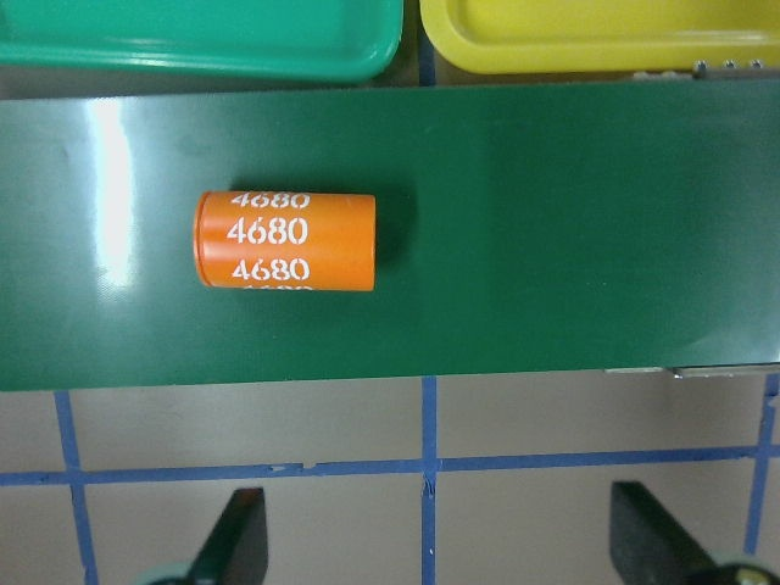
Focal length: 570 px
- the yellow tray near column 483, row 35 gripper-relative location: Right 2 in, then up 7 in, then forward 8 in.
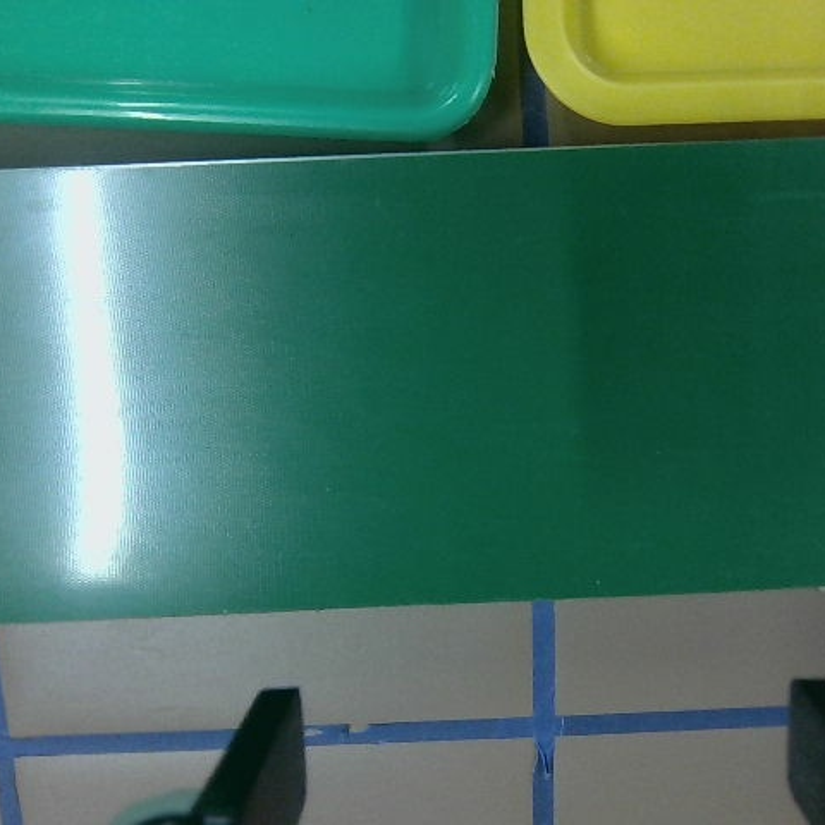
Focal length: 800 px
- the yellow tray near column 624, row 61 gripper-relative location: Right 2 in, then up 7 in, then forward 7 in.
